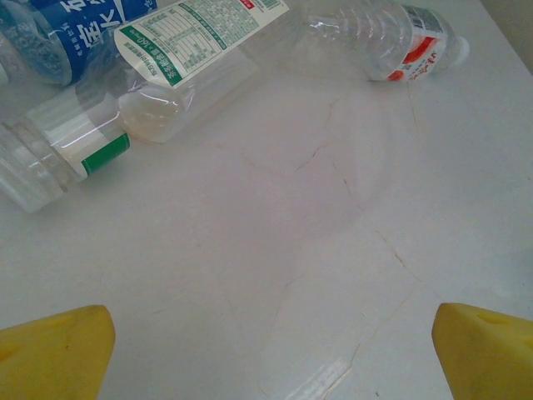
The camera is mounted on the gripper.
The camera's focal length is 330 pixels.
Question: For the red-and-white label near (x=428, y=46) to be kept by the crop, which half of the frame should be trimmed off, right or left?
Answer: left

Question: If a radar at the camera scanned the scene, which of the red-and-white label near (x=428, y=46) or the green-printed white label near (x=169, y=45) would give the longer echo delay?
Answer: the red-and-white label

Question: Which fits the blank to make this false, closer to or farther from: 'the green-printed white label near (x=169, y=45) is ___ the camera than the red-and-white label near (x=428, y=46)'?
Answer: farther from

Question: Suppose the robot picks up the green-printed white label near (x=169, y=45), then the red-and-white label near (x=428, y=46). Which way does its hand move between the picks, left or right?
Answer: right

